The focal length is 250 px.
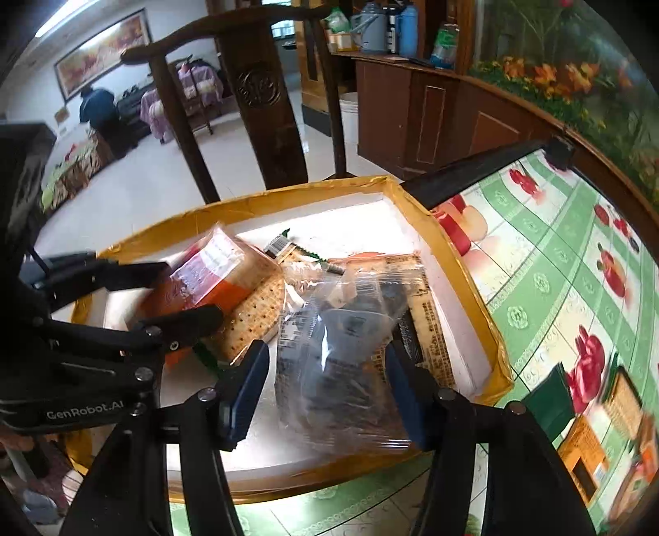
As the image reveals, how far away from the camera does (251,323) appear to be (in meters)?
0.147

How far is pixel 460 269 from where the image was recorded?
0.137 m

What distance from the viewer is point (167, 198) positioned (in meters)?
1.532

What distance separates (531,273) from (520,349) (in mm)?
81

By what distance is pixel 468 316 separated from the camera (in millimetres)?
136

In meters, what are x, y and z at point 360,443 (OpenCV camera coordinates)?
(0.013, 0.065, 0.085)

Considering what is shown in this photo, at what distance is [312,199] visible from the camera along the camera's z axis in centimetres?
19.4

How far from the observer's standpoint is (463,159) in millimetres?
297

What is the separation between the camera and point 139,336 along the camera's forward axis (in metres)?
0.083

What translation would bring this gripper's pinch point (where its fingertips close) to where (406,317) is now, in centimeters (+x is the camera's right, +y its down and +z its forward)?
(4.6, -1.4, 1.4)

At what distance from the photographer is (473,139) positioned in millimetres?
965

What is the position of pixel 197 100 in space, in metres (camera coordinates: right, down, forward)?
(-1.322, -1.828, 1.884)

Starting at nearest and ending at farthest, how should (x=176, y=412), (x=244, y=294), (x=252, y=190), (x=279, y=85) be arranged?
(x=176, y=412), (x=244, y=294), (x=279, y=85), (x=252, y=190)

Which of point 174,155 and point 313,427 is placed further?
point 174,155

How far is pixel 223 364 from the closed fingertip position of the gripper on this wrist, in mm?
65

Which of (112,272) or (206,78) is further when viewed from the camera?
(206,78)

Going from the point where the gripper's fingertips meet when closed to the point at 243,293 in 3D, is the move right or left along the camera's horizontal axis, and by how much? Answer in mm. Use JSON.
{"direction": "left", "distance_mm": 53}

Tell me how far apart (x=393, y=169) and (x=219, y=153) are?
140.7 centimetres

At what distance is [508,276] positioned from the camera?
183mm

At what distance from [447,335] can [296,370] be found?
101 millimetres

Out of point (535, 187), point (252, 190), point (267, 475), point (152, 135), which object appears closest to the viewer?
point (267, 475)

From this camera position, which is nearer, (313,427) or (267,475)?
(313,427)

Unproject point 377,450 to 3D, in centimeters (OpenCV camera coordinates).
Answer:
(2.1, 7.1, 8.6)

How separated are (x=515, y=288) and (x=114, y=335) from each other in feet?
0.882

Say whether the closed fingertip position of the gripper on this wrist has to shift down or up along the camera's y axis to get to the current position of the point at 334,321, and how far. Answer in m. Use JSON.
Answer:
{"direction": "up", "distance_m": 0.020}

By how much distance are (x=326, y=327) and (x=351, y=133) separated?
181.7 cm

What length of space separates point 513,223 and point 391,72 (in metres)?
1.190
